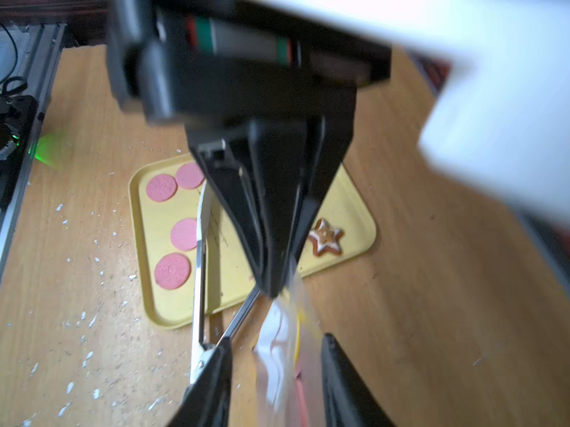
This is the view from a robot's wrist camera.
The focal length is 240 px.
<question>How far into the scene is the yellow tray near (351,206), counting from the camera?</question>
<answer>14.0 inches</answer>
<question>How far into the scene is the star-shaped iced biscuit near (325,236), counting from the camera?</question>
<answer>12.7 inches</answer>
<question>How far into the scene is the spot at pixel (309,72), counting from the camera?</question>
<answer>3.0 inches</answer>
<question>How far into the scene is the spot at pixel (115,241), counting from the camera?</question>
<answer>12.0 inches</answer>
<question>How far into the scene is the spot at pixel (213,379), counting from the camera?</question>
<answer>2.8 inches</answer>
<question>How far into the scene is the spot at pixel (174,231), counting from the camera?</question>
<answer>12.3 inches</answer>
